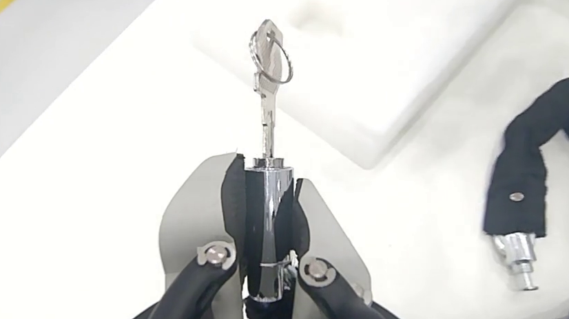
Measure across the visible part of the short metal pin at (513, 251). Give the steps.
Physical span: about 3.1 cm
Endpoints: (512, 234), (515, 283)
Apparent span = sqrt((515 - 512)^2 + (283 - 234)^2) = 49 px
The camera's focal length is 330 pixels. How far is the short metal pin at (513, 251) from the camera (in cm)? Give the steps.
Depth = focal length * physical span / apparent span = 330 * 3.1 / 49 = 20.9 cm
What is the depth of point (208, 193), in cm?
9.7
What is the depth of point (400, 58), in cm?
23.2
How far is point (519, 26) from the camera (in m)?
0.28
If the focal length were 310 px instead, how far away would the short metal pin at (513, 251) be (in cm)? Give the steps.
Depth = focal length * physical span / apparent span = 310 * 3.1 / 49 = 19.6 cm
